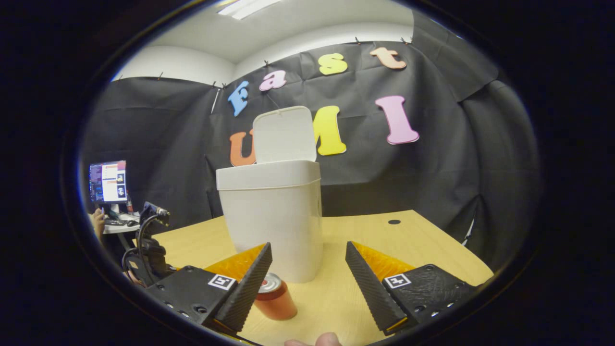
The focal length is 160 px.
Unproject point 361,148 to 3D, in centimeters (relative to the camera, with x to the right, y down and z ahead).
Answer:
(25.0, -16.8, 70.0)

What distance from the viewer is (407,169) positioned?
0.62 metres

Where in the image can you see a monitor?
(107,181)

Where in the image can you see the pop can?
(275, 298)

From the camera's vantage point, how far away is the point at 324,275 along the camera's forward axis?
0.29 m

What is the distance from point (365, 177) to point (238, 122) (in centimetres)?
98.9

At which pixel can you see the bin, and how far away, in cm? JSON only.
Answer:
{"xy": [271, 211], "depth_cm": 25.0}

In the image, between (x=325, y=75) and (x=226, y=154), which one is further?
(x=226, y=154)

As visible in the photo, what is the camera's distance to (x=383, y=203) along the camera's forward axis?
2.241ft

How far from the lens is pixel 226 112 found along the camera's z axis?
1.06m

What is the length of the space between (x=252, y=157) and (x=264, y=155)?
1.818 feet

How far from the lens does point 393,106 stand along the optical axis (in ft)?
1.99

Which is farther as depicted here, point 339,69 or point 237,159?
point 237,159

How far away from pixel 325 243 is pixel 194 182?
1066mm

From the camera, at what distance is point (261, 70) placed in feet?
3.09

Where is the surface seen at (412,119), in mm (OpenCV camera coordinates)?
(503, -328, 568)

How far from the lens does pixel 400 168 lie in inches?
24.79

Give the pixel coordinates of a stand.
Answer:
(146, 240)

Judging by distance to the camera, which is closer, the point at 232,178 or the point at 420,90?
the point at 232,178

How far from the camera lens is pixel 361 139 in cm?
70.0

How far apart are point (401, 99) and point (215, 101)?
153.5 centimetres
